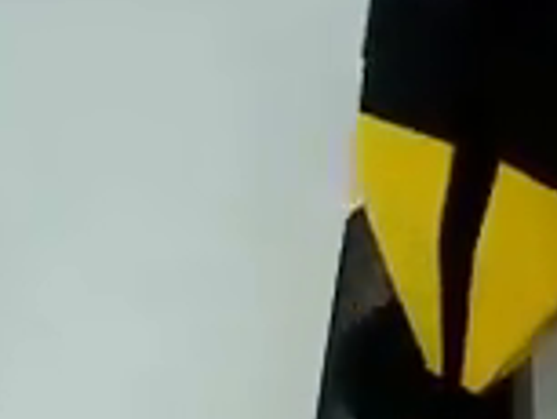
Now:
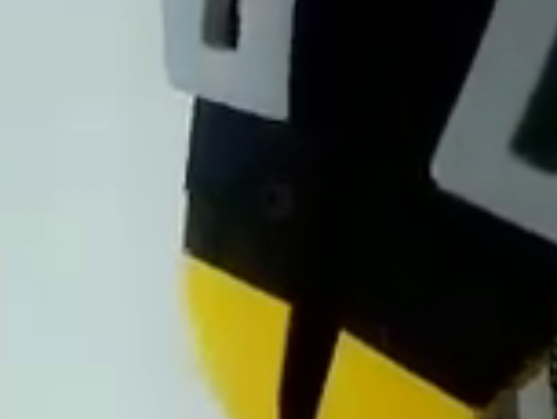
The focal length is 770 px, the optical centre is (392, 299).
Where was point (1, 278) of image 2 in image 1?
[58, 209]
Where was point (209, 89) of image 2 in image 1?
moved
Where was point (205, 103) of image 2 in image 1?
moved
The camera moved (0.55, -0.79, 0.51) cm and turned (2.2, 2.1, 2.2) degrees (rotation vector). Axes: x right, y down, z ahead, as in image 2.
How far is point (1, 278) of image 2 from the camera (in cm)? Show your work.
Same point in image 1: (58, 209)
Lens distortion: too large to triangulate
Estimated depth: about 18.4 cm
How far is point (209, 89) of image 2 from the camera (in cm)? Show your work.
Same point in image 1: it moved, so can't triangulate
Estimated depth: about 10.2 cm
